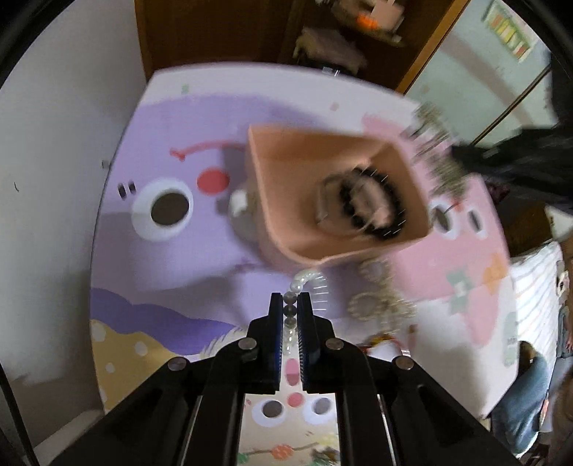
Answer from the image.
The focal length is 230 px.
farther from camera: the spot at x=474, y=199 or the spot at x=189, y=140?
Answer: The more distant is the spot at x=474, y=199.
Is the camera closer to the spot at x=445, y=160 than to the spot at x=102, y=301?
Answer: Yes.
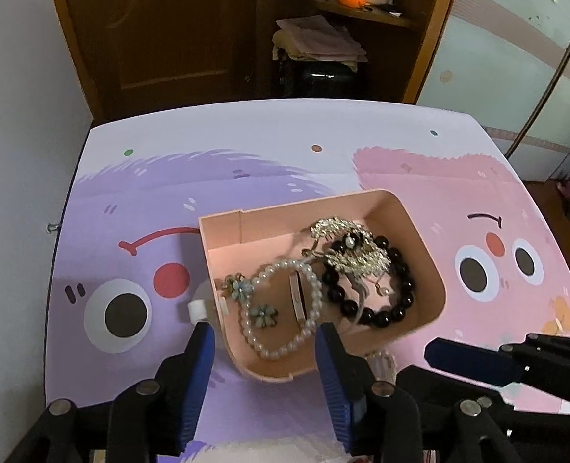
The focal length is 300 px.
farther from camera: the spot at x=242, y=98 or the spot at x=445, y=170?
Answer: The more distant is the spot at x=242, y=98.
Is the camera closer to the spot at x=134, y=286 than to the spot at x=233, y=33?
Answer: Yes.
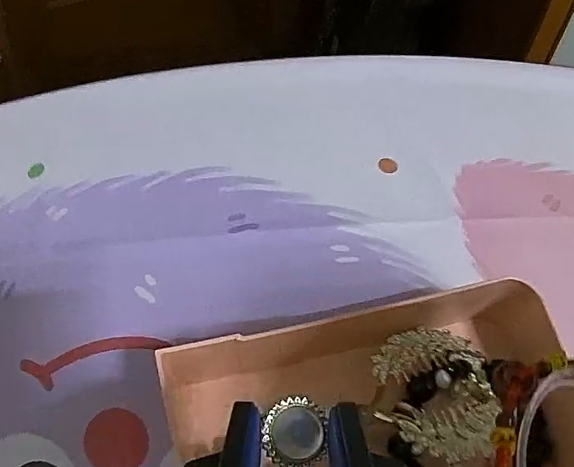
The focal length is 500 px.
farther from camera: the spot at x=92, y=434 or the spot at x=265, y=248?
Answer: The more distant is the spot at x=265, y=248.
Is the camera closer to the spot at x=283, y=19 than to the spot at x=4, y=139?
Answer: No.
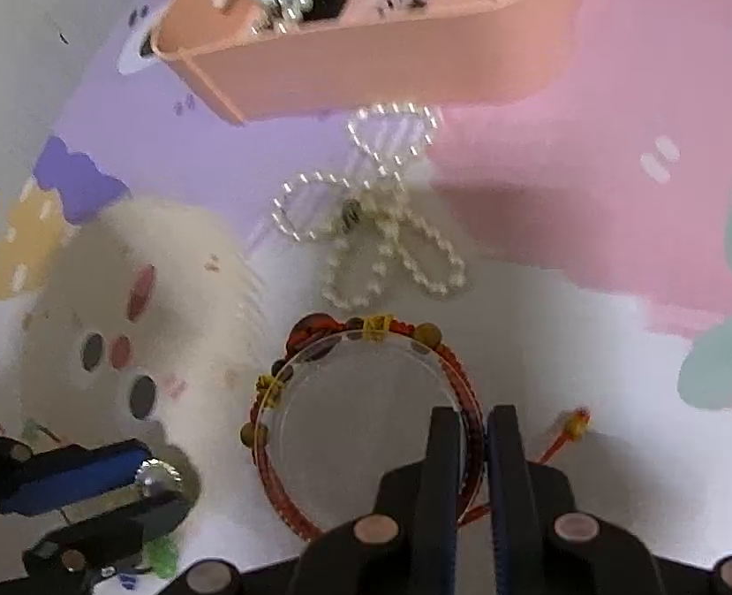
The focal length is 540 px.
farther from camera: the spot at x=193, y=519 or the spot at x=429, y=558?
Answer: The more distant is the spot at x=193, y=519.
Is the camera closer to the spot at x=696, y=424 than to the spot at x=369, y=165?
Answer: Yes.
